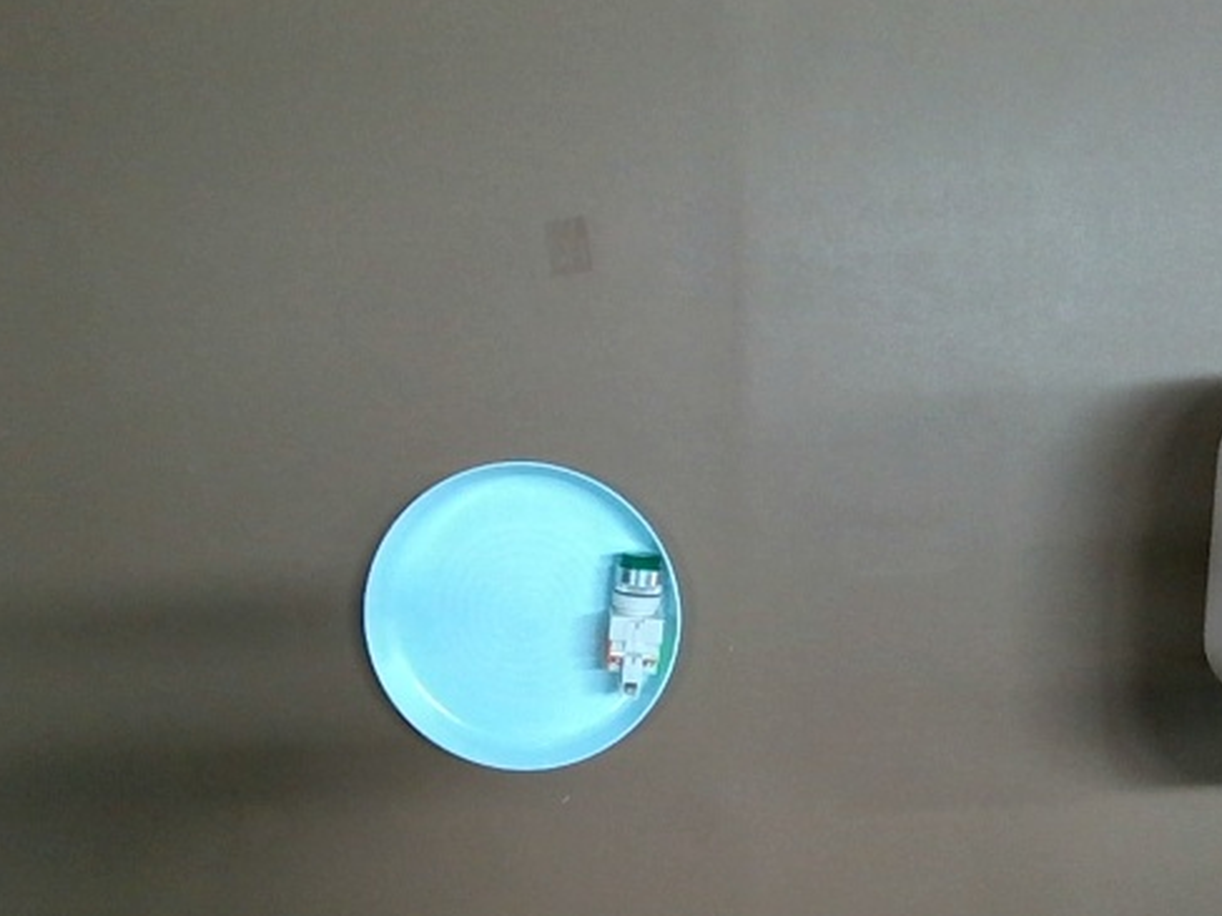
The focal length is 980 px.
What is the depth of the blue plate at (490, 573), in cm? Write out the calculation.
Physical size ≈ 18.4 cm
Opposite edges: (365, 616), (678, 616)
Size in the image = 678 - 365 = 313 px
Depth = focal length · physical size / size in the image = 980 · 18.4 / 313 = 57.6 cm
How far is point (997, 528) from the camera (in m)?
0.583
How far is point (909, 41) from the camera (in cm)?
52.8
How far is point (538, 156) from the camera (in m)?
0.534
